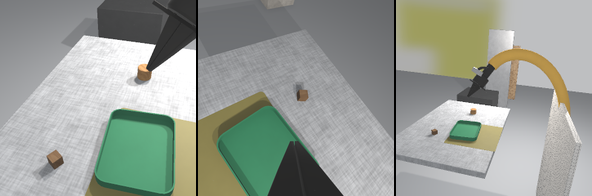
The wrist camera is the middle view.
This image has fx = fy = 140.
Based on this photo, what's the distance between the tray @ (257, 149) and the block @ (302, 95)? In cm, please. The 3D distance between the tray @ (257, 149) and the block @ (302, 95) comes to 17.5cm.
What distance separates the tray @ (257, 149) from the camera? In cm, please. The distance from the camera to the tray @ (257, 149) is 31.7cm.
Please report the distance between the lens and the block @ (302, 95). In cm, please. In this image, the depth of the block @ (302, 95) is roughly 38.6cm.
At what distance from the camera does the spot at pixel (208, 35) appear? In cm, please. The range from the camera to the spot at pixel (208, 35) is 124.9cm.
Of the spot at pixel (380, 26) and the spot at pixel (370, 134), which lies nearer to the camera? Of the spot at pixel (380, 26) and the spot at pixel (370, 134), nearest the camera position is the spot at pixel (370, 134).
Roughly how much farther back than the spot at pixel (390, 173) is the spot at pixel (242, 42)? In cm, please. Relative to the camera, the spot at pixel (242, 42) is deeper than the spot at pixel (390, 173) by 93.5cm.
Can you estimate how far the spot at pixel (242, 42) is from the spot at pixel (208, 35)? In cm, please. As the crow flies, the spot at pixel (208, 35) to the spot at pixel (242, 42) is 30.8cm.
